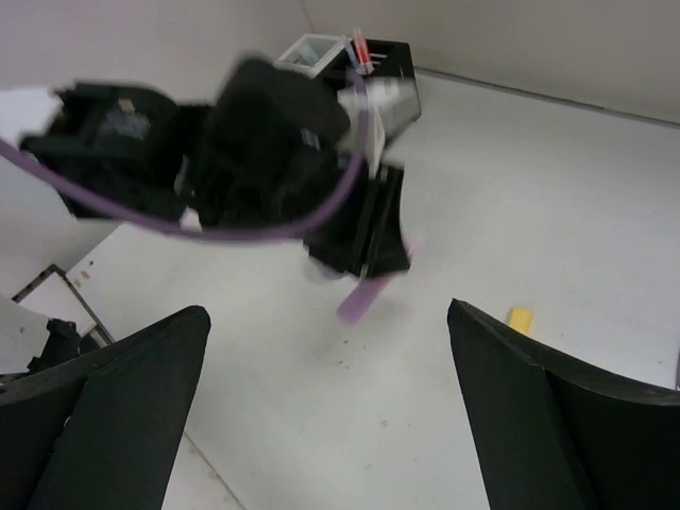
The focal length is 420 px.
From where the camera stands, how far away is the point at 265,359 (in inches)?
21.00

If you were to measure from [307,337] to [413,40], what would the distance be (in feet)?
1.94

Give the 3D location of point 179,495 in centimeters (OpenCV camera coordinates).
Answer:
(-18.3, 26.7, 46.5)

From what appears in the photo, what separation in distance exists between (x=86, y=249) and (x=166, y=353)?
32.48 inches

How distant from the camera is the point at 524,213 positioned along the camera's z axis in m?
0.54

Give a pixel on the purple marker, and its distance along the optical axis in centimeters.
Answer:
(367, 292), 43.0 centimeters

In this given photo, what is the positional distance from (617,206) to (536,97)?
0.814 feet

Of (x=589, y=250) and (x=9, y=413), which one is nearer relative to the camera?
(x=9, y=413)

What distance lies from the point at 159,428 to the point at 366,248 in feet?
0.80

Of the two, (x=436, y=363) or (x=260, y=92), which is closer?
(x=260, y=92)

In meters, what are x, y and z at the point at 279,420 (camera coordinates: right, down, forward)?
(-0.071, 0.187, 0.482)

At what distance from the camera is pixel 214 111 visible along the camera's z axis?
0.23 meters

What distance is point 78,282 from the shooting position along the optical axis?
28.80 inches

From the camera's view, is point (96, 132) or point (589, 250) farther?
point (589, 250)

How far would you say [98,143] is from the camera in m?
0.23

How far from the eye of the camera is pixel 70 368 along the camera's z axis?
8.9cm

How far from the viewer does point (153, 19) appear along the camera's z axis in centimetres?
72.6

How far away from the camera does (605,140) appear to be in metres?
0.57
